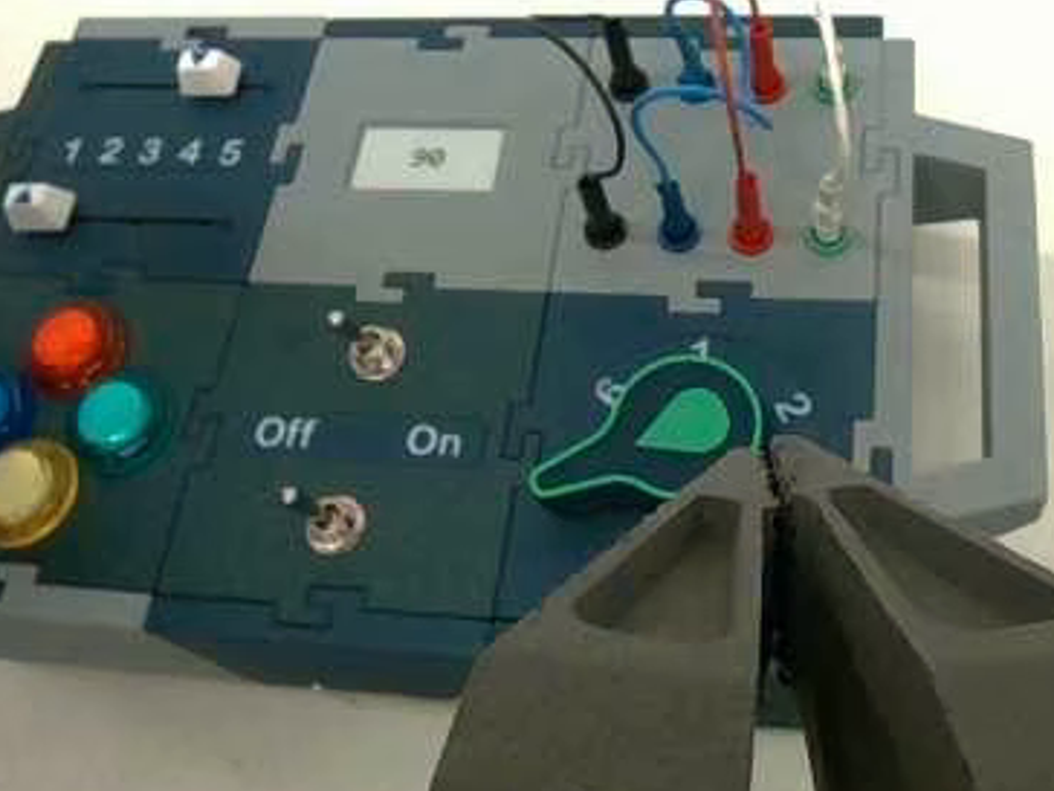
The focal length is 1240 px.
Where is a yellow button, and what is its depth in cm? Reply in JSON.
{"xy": [24, 488], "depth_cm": 35.8}
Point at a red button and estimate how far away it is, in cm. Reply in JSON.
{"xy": [76, 343], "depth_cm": 38.0}
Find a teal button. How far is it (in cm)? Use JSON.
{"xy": [120, 404], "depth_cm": 36.7}
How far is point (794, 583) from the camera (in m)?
0.12
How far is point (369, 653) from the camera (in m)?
0.33
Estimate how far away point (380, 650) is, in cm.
33.1
